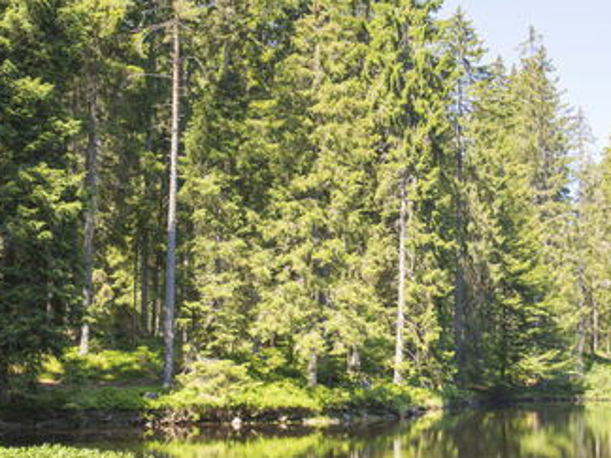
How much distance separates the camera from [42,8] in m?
27.4

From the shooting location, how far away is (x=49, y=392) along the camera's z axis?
27.0m

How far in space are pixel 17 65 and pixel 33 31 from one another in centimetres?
126

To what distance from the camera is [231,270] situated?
33813 millimetres

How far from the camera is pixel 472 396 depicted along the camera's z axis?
46.1 m

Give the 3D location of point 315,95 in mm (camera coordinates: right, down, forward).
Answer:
(549, -6157, 35797)

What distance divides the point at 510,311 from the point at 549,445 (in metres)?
24.5

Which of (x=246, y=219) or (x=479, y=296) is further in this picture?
(x=479, y=296)

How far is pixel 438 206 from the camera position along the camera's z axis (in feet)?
134

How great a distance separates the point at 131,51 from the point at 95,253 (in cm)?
1081

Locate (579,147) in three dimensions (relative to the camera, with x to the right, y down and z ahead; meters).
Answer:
(25.66, -7.64, 69.34)

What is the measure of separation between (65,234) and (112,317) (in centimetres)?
1573

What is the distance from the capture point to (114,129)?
3637 centimetres

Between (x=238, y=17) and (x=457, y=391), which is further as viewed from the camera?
(x=457, y=391)

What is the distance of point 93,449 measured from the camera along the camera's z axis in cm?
2132

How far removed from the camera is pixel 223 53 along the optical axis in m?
38.9

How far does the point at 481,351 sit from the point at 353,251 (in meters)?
14.8

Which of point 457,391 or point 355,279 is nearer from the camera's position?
point 355,279

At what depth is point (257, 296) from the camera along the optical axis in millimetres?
36497

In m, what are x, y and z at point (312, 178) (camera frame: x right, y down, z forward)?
(0.35, -2.25, 34.39)

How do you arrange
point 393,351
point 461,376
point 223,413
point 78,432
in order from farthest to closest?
1. point 461,376
2. point 393,351
3. point 223,413
4. point 78,432

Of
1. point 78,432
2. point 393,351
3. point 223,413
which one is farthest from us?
point 393,351

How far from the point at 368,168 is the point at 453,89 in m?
9.85
